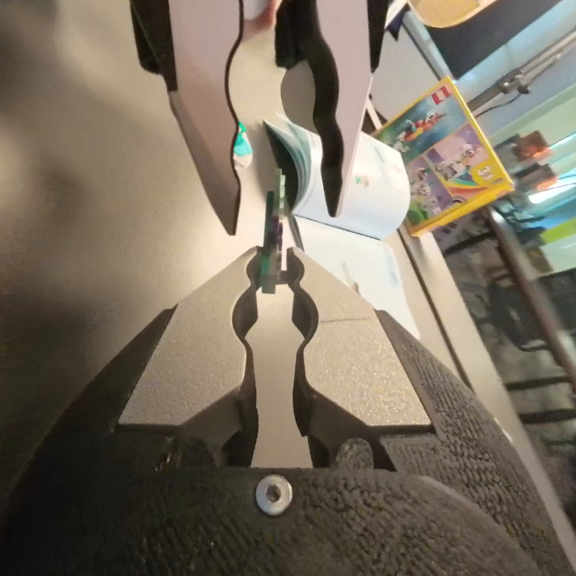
<question>Estimate how far from the lens the instruction booklet at (384, 195) is. Use cm. Number only.</question>
<answer>34.1</answer>
<question>Can you tell me which is farther away, the colourful lego box at (448, 163) or pixel (91, 274)?</question>
<answer>colourful lego box at (448, 163)</answer>
<question>Estimate, in the real 3D scene, the distance from the colourful lego box at (448, 163) to the instruction booklet at (384, 195). Use cm. Number only.</question>
<answer>19.9</answer>
